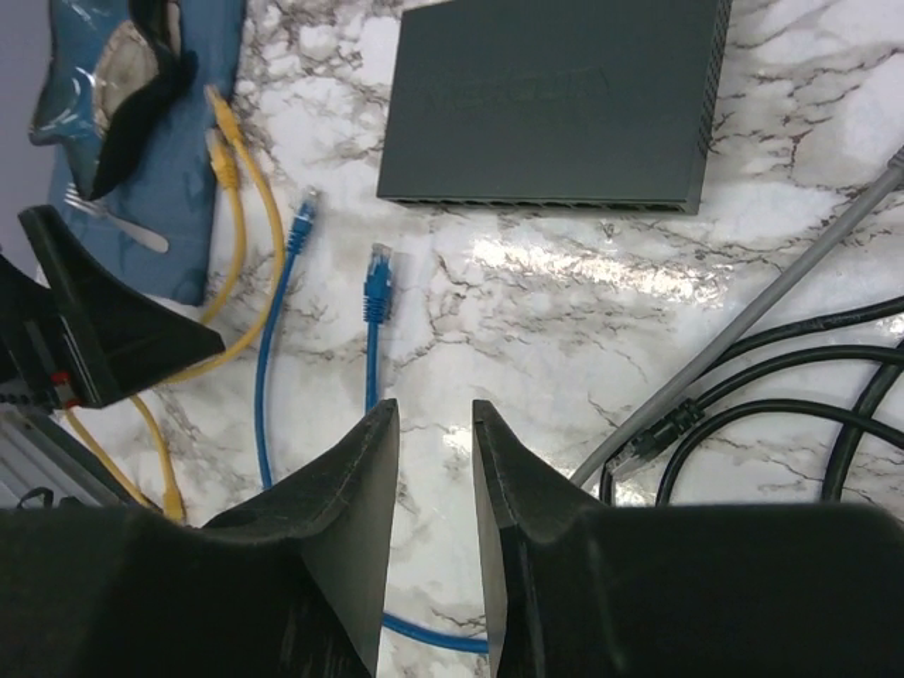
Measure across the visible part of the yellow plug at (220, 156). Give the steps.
Physical size: about 4.8 cm
Edges: (209, 130), (234, 189)
Apparent size = sqrt((234 - 209)^2 + (189 - 130)^2) = 64 px
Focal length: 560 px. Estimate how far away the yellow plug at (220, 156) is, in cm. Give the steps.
Depth = focal length * physical size / apparent size = 560 * 4.8 / 64 = 42.0 cm
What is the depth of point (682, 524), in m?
0.03
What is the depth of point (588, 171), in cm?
23.1
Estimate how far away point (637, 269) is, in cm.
24.3
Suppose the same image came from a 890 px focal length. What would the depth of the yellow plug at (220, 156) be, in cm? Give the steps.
Depth = focal length * physical size / apparent size = 890 * 4.8 / 64 = 66.8 cm
